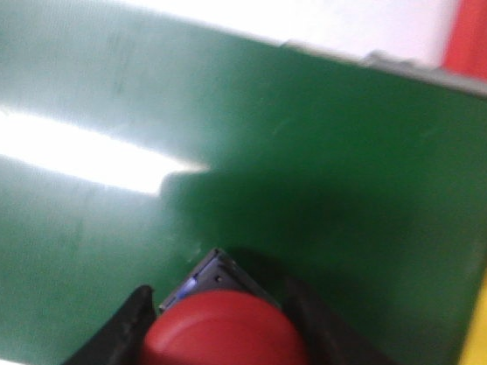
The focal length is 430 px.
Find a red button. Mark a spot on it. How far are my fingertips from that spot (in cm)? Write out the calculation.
Where the fingertips would meet: pixel (227, 318), depth ≈ 11.7 cm
Red button: pixel (225, 358), depth ≈ 8.4 cm
Forward = object depth - fingertip depth = 8.4 - 11.7 = -3.3 cm
Right of the fingertips ≈ -0.1 cm
Down from the fingertips ≈ -0.1 cm
Straight-line distance = sqrt(forward^2 + right^2 + down^2) = sqrt((-3.3)^2 + (-0.1)^2 + (-0.1)^2) = 3.3 cm
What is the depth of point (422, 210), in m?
0.18
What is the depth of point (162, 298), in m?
0.18
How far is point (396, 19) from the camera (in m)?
0.24
